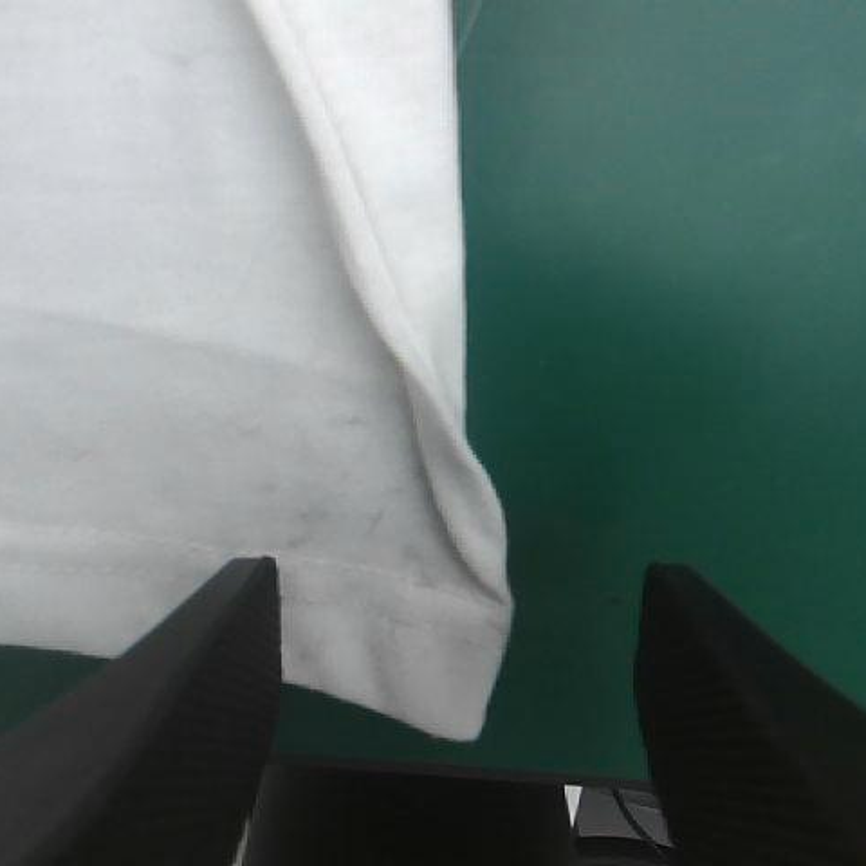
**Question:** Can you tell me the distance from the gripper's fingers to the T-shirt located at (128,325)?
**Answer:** 61 mm

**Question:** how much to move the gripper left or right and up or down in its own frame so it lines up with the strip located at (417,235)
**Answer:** left by 6 mm / up by 51 mm

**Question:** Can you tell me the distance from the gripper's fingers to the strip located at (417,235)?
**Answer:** 53 mm

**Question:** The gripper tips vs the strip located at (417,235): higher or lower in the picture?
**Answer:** lower

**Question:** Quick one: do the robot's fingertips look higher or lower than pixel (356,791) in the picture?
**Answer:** higher

